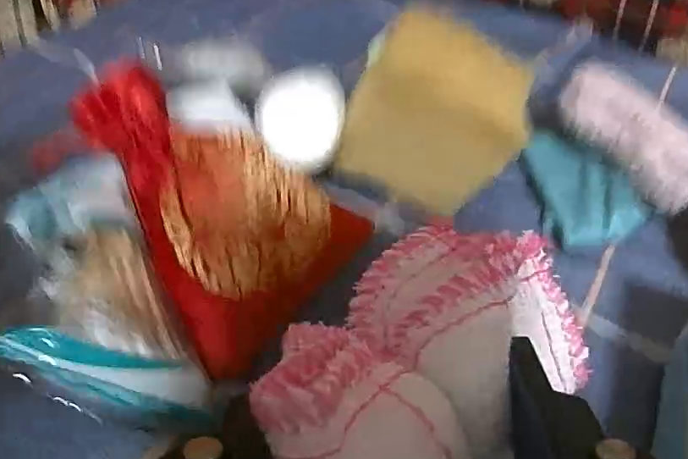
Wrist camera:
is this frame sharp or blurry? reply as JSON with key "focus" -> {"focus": "blurry"}
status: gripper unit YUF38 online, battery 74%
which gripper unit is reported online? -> The gripper unit online is YUF38.
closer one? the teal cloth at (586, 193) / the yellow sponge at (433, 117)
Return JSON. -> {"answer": "yellow sponge"}
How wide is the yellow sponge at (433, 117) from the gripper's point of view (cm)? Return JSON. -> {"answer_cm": 6.3}
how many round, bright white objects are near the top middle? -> just one
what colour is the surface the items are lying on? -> blue
